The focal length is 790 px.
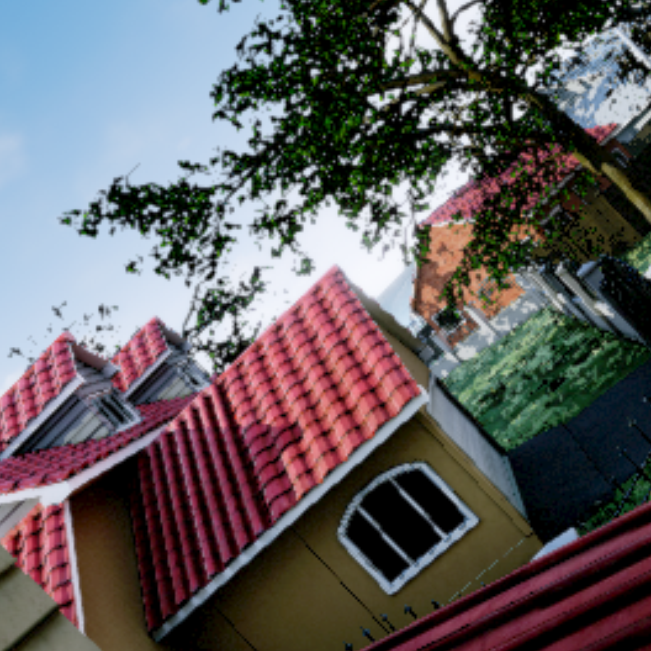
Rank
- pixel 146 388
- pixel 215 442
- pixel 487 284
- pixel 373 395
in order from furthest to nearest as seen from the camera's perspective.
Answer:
pixel 487 284
pixel 146 388
pixel 215 442
pixel 373 395

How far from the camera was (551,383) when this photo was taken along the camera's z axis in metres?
23.5

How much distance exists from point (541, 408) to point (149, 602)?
37.3ft

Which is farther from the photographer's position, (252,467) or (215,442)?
(215,442)

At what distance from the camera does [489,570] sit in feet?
42.1

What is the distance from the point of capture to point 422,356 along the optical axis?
18.8 metres

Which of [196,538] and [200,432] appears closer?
[196,538]

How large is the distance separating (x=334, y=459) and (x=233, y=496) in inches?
88.7

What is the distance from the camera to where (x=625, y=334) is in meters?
20.8

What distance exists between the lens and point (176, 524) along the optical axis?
47.8 ft

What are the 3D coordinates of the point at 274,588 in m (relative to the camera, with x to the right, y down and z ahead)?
(-0.87, 4.58, 13.40)

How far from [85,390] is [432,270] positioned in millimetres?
28041

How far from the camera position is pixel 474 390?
32522 mm

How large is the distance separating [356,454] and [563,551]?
32.5 ft

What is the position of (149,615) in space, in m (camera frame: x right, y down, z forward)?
(-3.06, 5.06, 13.38)

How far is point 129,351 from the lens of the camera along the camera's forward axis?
967 inches

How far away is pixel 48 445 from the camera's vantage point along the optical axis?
17884 mm

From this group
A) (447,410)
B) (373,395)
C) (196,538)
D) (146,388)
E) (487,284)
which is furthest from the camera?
(487,284)

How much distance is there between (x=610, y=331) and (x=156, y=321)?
1333cm

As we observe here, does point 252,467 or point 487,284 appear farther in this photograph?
point 487,284

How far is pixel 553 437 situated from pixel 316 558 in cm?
676

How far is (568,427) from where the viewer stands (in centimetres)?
1764

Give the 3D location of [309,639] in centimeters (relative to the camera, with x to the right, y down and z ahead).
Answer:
(-28, 549, 1338)
